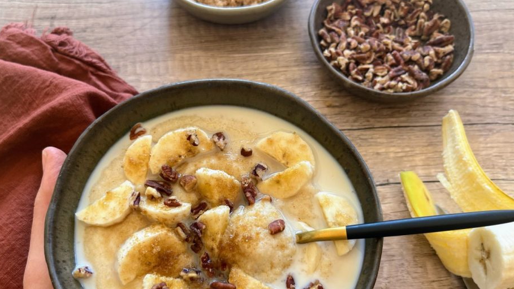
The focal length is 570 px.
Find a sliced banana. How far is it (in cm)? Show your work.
Pixel: (152, 254)
Edge pixels: (117, 262), (185, 246)
Span in pixels = sqrt((185 - 117)^2 + (262 - 246)^2) = 70 px
Real span ≈ 3.4 cm
Distance from the camera = focal length * real span / span in pixels = 570 * 3.4 / 70 = 27.7 cm
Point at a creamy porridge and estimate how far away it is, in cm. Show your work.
Pixel: (221, 228)
Edge pixels: (77, 231), (362, 245)
Span in pixels = sqrt((362 - 77)^2 + (245 - 231)^2) = 285 px
Real span ≈ 14.2 cm
Distance from the camera = focal length * real span / span in pixels = 570 * 14.2 / 285 = 28.4 cm
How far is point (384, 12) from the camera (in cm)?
40.2
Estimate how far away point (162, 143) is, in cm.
30.1
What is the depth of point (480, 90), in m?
0.390
